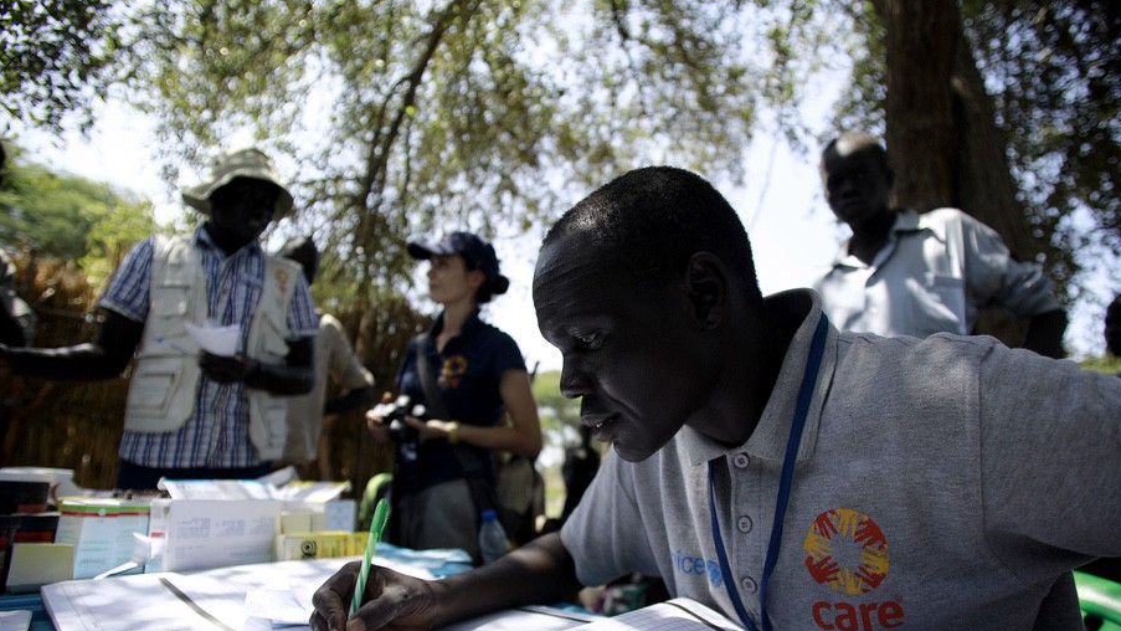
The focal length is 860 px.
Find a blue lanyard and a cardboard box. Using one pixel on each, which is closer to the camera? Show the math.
Blue lanyard: at (778, 498), depth ≈ 80.1 cm
Cardboard box: at (212, 533), depth ≈ 107.7 cm
Depths: 80.1 < 107.7
Closer to the camera: blue lanyard
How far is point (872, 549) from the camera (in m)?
0.765
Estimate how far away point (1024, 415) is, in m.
0.715
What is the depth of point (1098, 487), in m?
0.685
